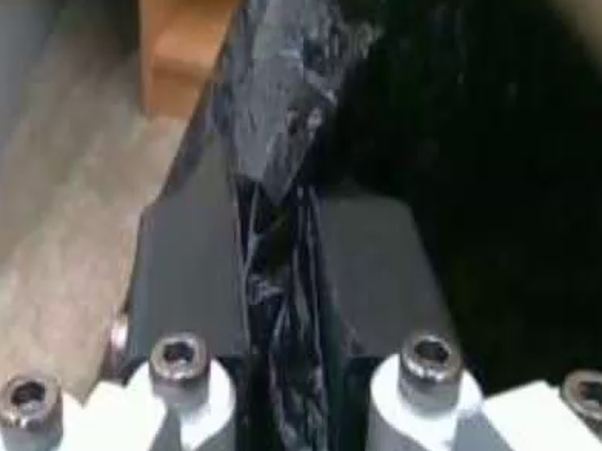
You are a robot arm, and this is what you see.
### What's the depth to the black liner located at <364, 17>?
0.134 meters

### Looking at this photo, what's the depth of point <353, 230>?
0.117 meters

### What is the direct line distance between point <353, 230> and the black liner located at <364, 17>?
0.033 meters

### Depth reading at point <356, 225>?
0.118 meters

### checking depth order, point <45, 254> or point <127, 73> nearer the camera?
Point <45, 254>

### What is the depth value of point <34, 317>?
0.664 meters

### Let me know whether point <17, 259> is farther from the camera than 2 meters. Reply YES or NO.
NO

